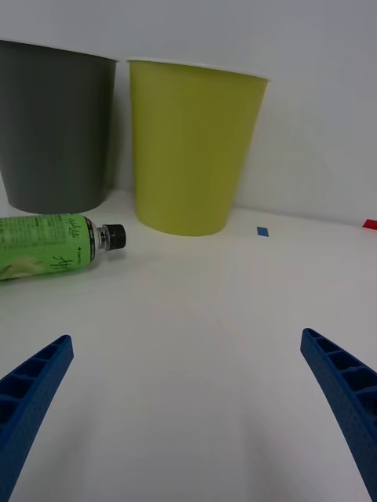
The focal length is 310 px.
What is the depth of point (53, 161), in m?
0.447
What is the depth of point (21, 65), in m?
0.368
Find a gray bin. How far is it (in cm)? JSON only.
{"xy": [55, 129], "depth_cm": 42.2}
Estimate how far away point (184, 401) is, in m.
0.231
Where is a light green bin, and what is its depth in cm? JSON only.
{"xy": [193, 148], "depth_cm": 40.7}
